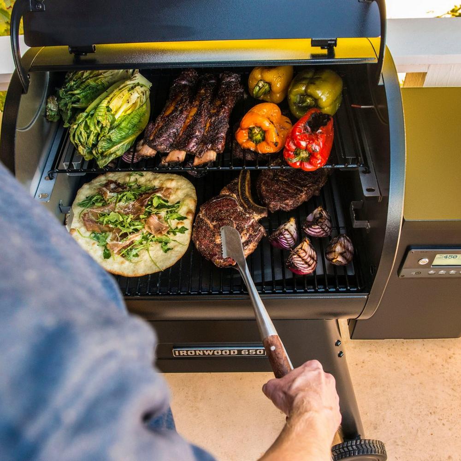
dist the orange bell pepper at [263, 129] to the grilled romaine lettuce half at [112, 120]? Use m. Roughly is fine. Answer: 0.30 m
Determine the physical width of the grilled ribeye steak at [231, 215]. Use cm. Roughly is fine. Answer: 14 cm
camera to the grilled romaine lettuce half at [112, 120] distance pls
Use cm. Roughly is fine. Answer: 138 cm
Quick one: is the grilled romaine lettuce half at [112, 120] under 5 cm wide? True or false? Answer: false
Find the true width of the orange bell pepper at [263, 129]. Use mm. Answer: 101 mm
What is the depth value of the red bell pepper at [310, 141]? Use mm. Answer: 1324 mm
